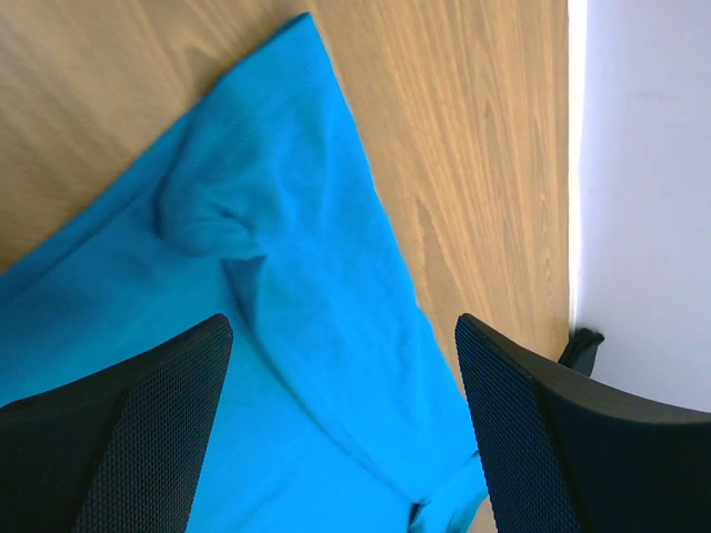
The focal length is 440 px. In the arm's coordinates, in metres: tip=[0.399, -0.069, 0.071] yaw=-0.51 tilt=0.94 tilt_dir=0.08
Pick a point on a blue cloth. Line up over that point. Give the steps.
Blue cloth: pixel (248, 217)
Going straight down, the gripper lands at: (242, 274)
Offset right in the picture ≈ 0.006 m
Offset up in the picture ≈ 0.024 m
Picture right, in the arm's axes = (cos(yaw), sin(yaw)) = (cos(-0.51), sin(-0.51)) = (0.873, -0.488)
Picture up, in the arm's axes = (-sin(yaw), cos(yaw)) = (0.488, 0.873)
Move = offset right × picture right + offset up × picture up = 0.006 × (0.873, -0.488) + 0.024 × (0.488, 0.873) = (0.017, 0.018) m
Target = tip + move = (0.399, -0.069) + (0.017, 0.018) = (0.416, -0.051) m
Length of the move = √(0.017² + 0.018²) = 0.025 m
Lined up already (within 0.02 m)? 0.025 ≥ 0.02, so no
